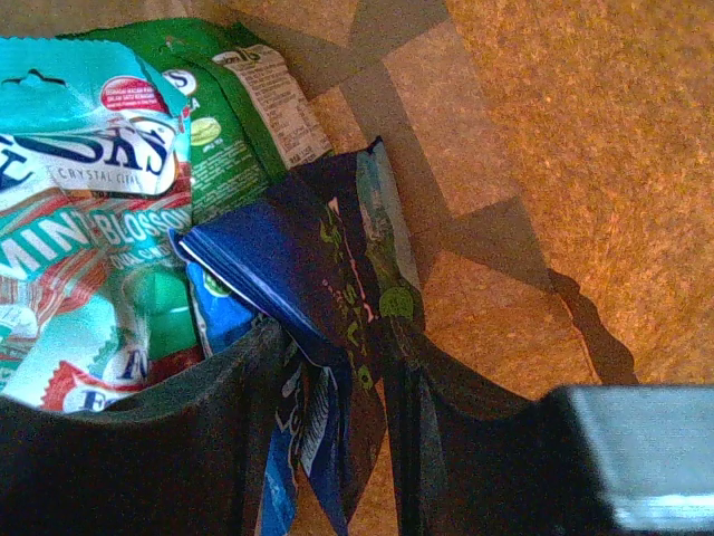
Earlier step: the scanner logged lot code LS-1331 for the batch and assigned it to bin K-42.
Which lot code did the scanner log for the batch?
The scanner logged lot code LS-1331.
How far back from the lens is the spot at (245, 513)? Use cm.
9 cm.
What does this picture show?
It shows a gripper at a crumpled blue packet, with other colourful packets beside it on a brown surface.
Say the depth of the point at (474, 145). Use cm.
23 cm.
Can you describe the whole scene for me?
Several shiny candy-style packets, in teal, green and dark blue, lie on a brown surface. Dark gripper fingers reach in from the bottom of the view around the blue packet. Strong light casts shadows across the surface to the right.
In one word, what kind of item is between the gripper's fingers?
Packet
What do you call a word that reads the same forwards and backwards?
A word that reads the same in both directions is called a palindrome.
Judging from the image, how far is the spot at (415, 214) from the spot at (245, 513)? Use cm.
19 cm.
